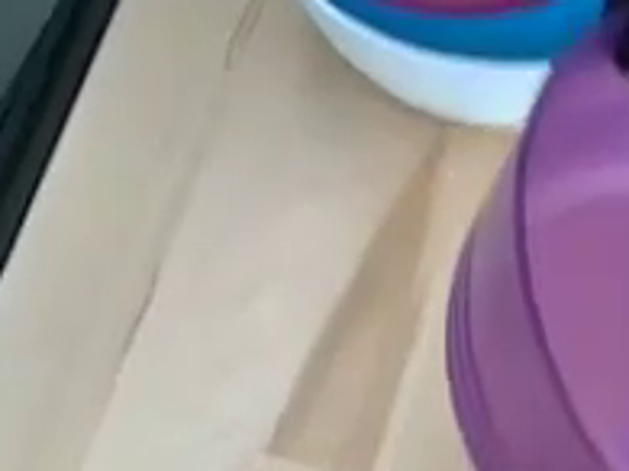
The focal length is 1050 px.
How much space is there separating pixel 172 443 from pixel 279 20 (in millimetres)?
151

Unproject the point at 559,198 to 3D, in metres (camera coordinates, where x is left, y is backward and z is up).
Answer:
(-0.045, -0.196, 0.006)

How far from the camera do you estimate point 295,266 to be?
0.33m

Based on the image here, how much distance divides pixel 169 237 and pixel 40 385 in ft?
0.21

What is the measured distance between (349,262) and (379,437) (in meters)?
0.06

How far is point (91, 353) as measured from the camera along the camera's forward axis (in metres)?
0.33

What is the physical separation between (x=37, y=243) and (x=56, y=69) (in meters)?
0.07

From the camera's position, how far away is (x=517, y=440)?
17.1 cm

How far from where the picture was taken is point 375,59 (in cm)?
30.7

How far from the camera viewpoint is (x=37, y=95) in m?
0.37

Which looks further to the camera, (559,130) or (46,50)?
(46,50)

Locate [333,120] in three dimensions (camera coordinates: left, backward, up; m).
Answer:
(-0.006, -0.352, 0.037)

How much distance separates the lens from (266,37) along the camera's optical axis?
0.37m

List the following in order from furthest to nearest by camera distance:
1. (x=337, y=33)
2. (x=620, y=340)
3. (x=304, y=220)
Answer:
(x=304, y=220) → (x=337, y=33) → (x=620, y=340)

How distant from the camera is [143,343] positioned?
32.9cm

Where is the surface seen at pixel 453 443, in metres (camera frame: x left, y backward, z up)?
(-0.040, -0.303, -0.061)

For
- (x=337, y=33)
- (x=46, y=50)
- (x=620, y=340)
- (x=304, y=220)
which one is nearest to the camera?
(x=620, y=340)

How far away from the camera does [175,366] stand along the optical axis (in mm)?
325

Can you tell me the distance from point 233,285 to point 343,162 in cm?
5.4

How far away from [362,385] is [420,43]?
100mm

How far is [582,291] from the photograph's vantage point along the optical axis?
0.19 meters

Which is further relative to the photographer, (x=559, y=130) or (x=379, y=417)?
(x=379, y=417)
